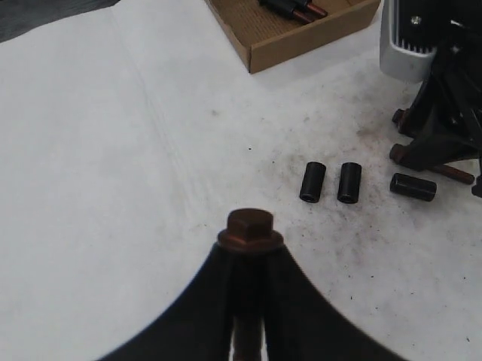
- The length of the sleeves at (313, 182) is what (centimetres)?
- 3.6 centimetres
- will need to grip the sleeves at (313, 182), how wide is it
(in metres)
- 0.016 metres
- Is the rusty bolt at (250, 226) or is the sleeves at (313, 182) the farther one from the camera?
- the sleeves
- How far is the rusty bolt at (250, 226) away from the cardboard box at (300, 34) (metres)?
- 0.316 metres
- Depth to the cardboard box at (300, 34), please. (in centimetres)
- 37.8 centimetres
